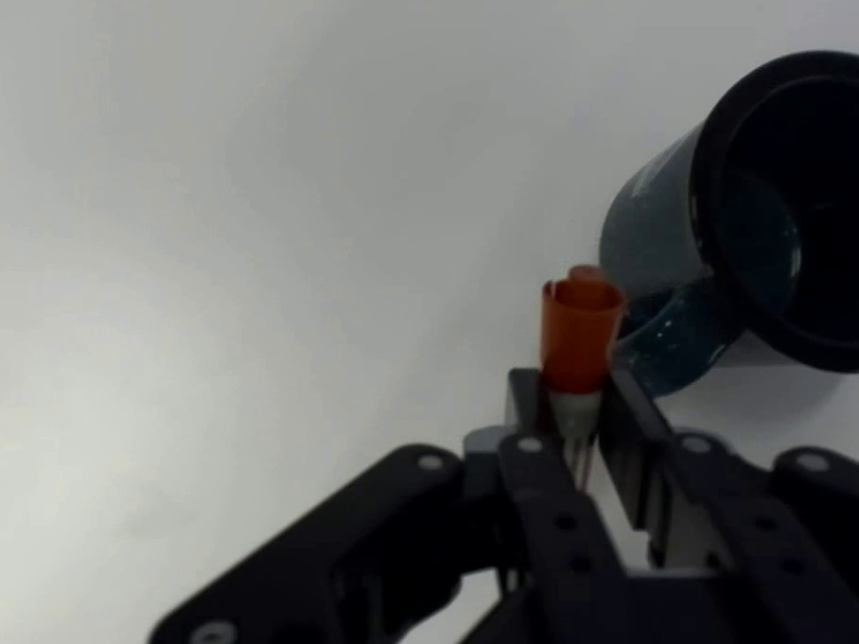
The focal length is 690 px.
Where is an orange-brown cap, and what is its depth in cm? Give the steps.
Position in the image: (583, 300)
Endpoints: (577, 392), (585, 265)
Span in pixels = sqrt((585 - 577)^2 + (392 - 265)^2) = 127 px
Actual span ≈ 3.0 cm
Distance = focal length * actual span / span in pixels = 690 * 3.0 / 127 = 16.3 cm
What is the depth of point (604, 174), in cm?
30.6
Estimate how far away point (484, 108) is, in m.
0.299
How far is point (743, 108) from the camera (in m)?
0.209
